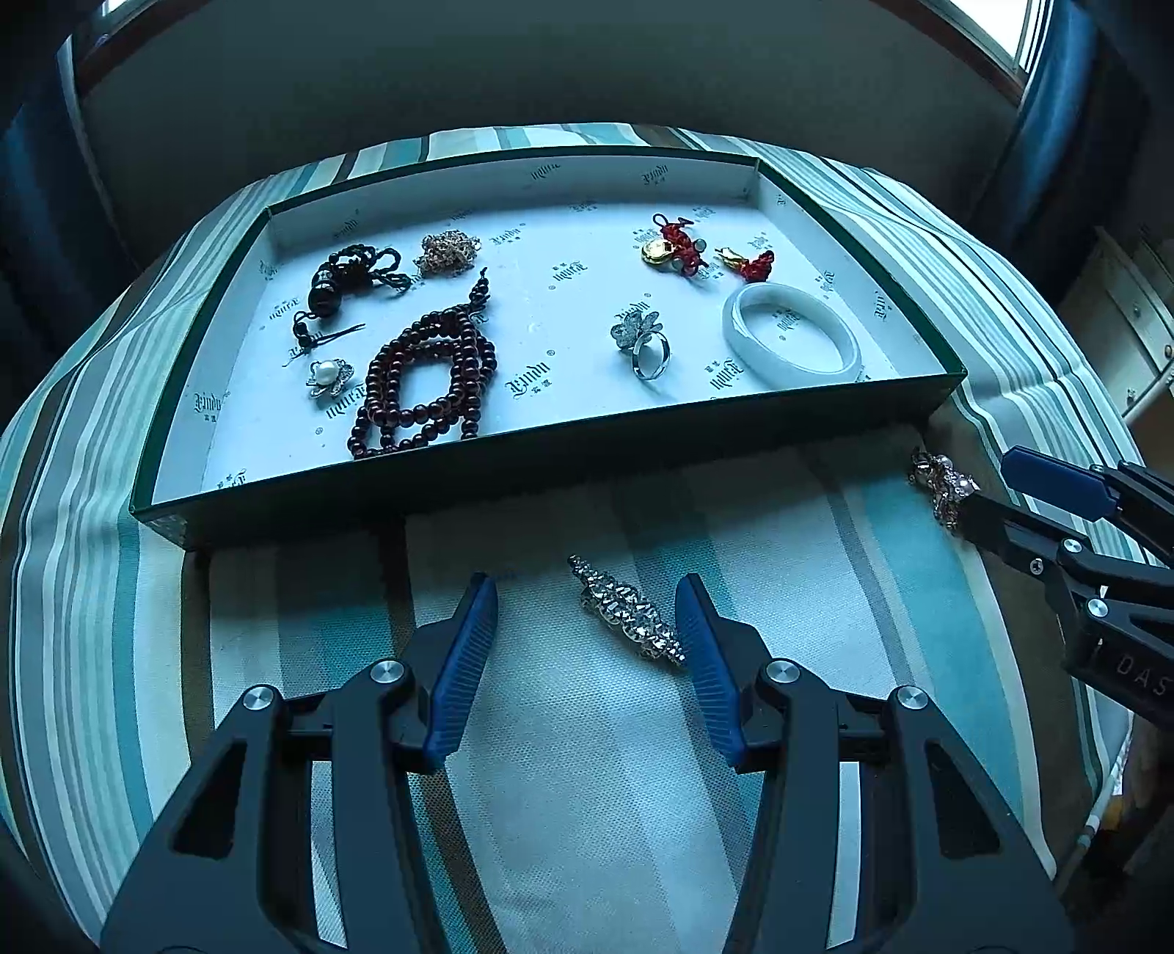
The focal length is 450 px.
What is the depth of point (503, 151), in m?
0.21
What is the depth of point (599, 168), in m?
0.23
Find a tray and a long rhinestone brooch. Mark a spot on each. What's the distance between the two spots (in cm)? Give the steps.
Tray: pixel (946, 374), depth ≈ 14.0 cm
Long rhinestone brooch: pixel (628, 613), depth ≈ 11.9 cm
Offset across the image ≈ 16.0 cm
Depth offset = 14.0 - 11.9 = 2.1 cm
Straight-line distance = sqrt(offset across the image^2 + depth offset^2) = sqrt(16.0^2 + 2.1^2) = 16.1 cm
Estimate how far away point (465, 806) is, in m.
0.09
